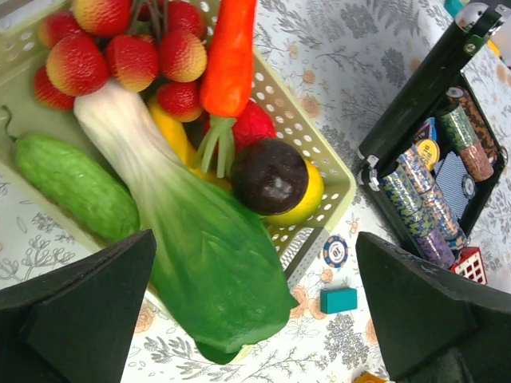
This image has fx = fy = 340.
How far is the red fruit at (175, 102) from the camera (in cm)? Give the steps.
True size ≈ 3.2 cm
Endpoints: (160, 105), (198, 98)
Size in the image = sqrt((198 - 160)^2 + (105 - 98)^2) = 39 px
Depth = focal length * true size / size in the image = 340 * 3.2 / 39 = 27.9 cm
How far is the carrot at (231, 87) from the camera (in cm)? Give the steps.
True size ≈ 3.9 cm
Endpoints: (201, 84), (251, 90)
Size in the image = sqrt((251 - 201)^2 + (90 - 84)^2) = 50 px
Depth = focal length * true size / size in the image = 340 * 3.9 / 50 = 26.5 cm
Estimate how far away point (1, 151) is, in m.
0.255
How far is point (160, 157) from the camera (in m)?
0.259
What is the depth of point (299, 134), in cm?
33.7
